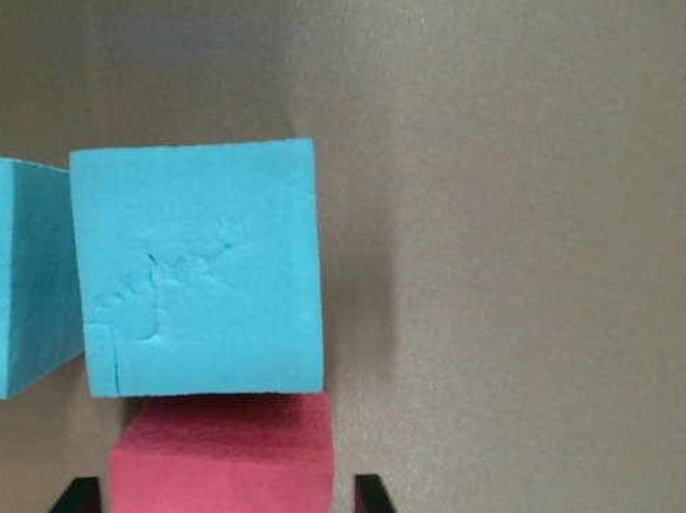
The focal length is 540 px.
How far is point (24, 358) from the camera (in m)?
0.14
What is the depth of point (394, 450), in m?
0.20
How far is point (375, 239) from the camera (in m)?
0.19
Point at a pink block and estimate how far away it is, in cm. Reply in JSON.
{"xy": [221, 477], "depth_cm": 13.8}
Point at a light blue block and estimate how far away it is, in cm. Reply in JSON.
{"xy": [199, 249], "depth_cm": 13.0}
